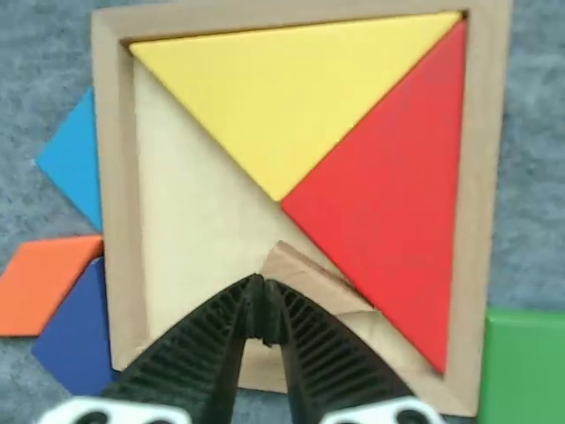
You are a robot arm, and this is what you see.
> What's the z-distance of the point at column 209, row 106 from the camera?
114 mm
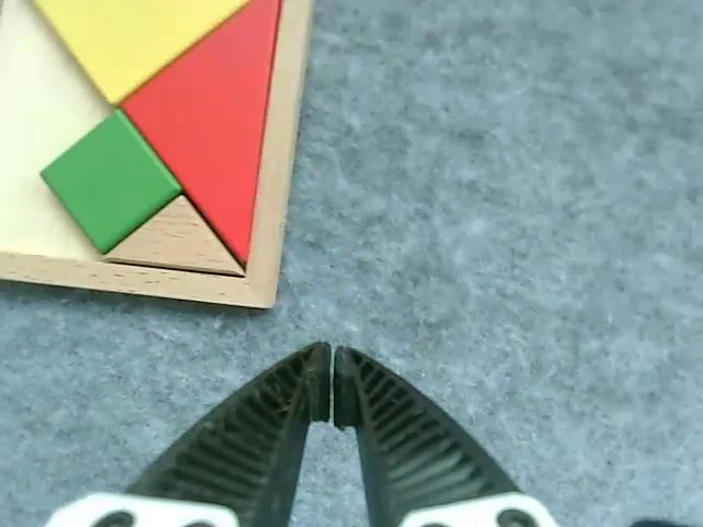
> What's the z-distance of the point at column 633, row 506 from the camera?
170 mm
